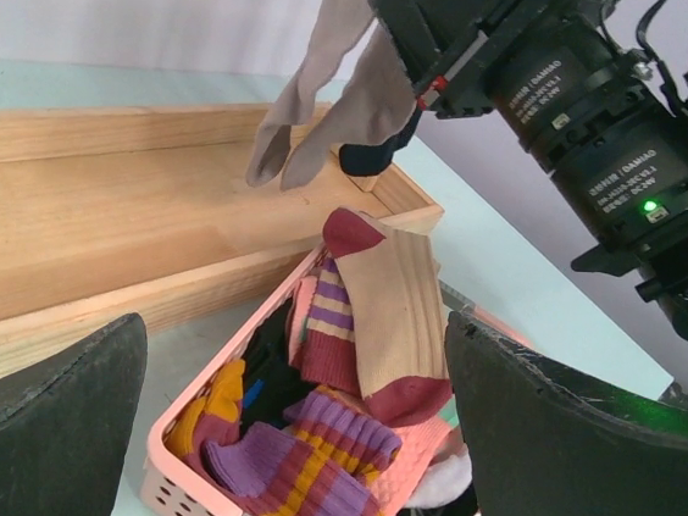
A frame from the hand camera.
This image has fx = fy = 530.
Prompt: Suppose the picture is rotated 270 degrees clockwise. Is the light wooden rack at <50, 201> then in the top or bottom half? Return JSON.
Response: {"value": "bottom"}

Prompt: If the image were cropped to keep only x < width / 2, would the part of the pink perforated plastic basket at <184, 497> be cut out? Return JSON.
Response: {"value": "no"}

